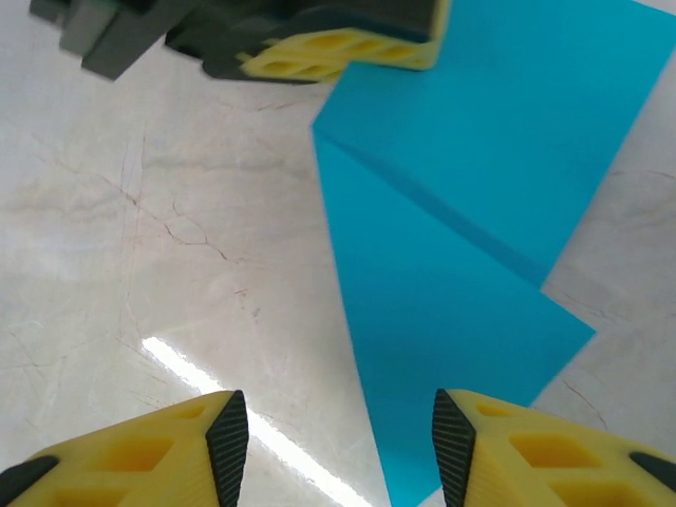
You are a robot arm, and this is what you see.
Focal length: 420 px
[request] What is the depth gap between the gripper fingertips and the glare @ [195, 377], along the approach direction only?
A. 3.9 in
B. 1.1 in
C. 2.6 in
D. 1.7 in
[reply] C
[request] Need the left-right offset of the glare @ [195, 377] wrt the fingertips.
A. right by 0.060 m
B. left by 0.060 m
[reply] B
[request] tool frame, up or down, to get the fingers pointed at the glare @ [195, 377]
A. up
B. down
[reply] B
